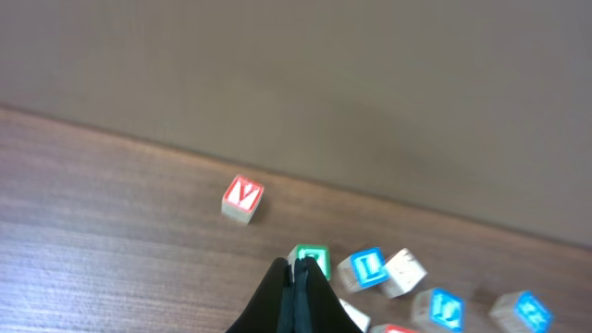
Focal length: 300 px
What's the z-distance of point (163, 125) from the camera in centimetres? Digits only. 30.0
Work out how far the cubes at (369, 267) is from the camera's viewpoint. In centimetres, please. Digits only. 27.5
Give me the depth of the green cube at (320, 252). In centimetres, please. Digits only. 27.3
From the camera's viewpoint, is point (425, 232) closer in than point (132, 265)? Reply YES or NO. NO
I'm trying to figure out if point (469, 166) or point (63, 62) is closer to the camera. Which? point (63, 62)
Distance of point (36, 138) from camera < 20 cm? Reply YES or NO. NO
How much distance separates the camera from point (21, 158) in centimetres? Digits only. 28.8
